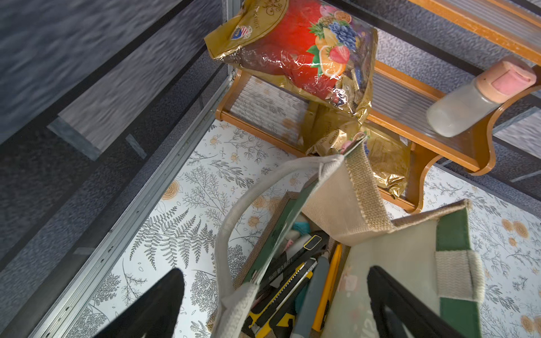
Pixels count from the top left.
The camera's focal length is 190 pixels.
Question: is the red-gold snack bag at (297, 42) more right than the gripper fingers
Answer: Yep

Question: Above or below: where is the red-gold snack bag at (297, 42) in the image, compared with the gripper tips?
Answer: Above

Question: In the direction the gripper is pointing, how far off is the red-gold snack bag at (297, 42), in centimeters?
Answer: 25.3

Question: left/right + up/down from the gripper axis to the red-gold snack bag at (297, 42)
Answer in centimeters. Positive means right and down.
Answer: 3.4, -11.4

